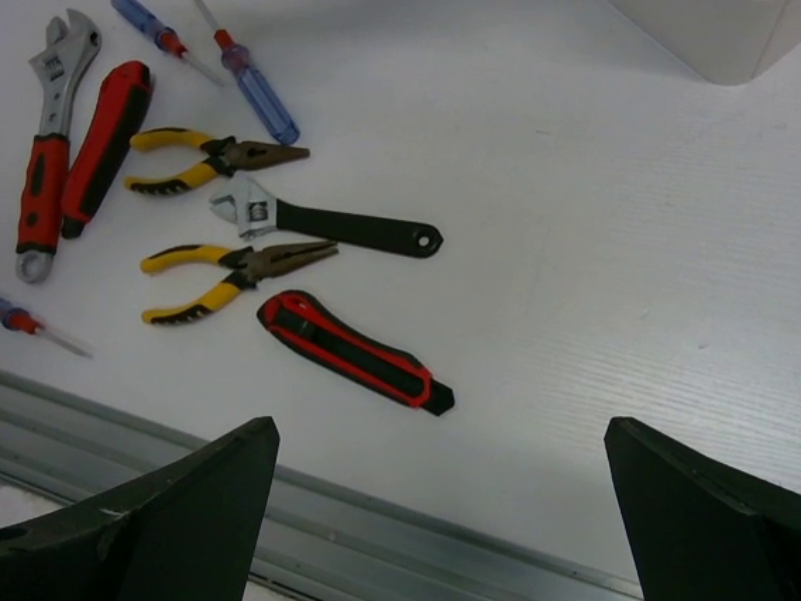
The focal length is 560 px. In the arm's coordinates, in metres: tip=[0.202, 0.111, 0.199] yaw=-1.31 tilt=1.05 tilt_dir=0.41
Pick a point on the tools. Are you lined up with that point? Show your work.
Tools: at (234, 268)
Going straight down, the gripper lands at: (530, 439)
Error right in the picture ≈ -0.217 m
Error up in the picture ≈ 0.130 m
Picture right, in the arm's axes = (cos(yaw), sin(yaw)) = (cos(-1.31), sin(-1.31)) = (0.258, -0.966)
Picture up, in the arm's axes = (-sin(yaw), cos(yaw)) = (0.966, 0.258)
Move = error right × picture right + error up × picture up = -0.217 × (0.258, -0.966) + 0.130 × (0.966, 0.258) = (0.070, 0.243) m
Target = tip + move = (0.202, 0.111) + (0.070, 0.243) = (0.272, 0.354) m
Distance to move = √(0.070² + 0.243²) = 0.253 m
Lined up (within 0.02 m)? 0.253 ≥ 0.02, so no
